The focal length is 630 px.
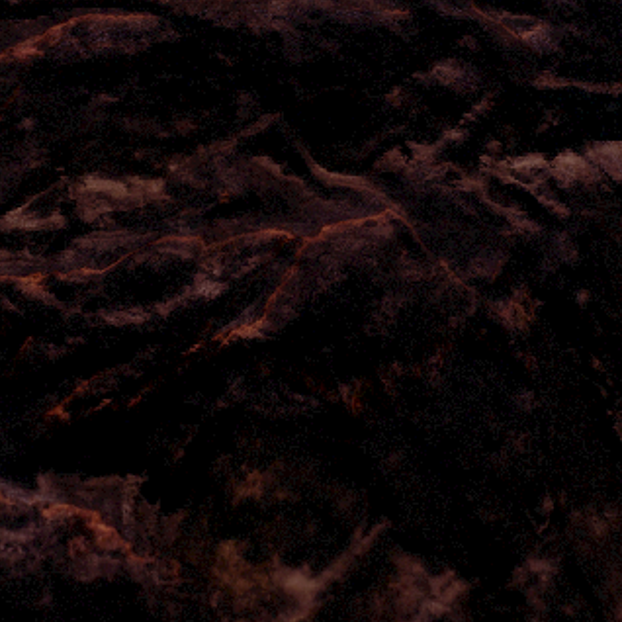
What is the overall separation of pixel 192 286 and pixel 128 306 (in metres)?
0.10

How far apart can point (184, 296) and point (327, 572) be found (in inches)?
16.3

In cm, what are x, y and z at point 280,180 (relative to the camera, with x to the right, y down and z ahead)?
(-6, -25, 114)

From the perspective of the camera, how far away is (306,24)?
4.59 feet

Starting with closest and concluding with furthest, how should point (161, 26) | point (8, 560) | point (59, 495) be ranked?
1. point (8, 560)
2. point (59, 495)
3. point (161, 26)

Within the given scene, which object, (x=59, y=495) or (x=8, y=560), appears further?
(x=59, y=495)

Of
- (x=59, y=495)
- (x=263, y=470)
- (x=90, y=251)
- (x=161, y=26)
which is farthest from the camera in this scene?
(x=161, y=26)

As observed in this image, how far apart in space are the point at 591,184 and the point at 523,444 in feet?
2.07

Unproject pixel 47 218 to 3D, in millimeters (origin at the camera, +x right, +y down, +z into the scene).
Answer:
(-440, -158, 1006)

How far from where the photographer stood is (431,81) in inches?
54.1

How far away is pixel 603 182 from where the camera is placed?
133 cm

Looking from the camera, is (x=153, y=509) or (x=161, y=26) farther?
(x=161, y=26)

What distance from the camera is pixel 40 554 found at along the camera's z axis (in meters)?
0.73

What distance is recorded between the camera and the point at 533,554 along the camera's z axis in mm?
892

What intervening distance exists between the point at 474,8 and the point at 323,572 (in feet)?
4.54

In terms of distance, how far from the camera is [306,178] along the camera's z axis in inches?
45.4

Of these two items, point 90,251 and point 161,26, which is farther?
point 161,26

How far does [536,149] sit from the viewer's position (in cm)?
134

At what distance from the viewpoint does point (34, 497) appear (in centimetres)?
77

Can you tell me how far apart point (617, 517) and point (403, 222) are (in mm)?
539

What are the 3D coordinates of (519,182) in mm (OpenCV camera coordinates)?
(418, -267, 1263)

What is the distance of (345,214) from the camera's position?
3.68ft

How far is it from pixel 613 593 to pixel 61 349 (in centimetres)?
79
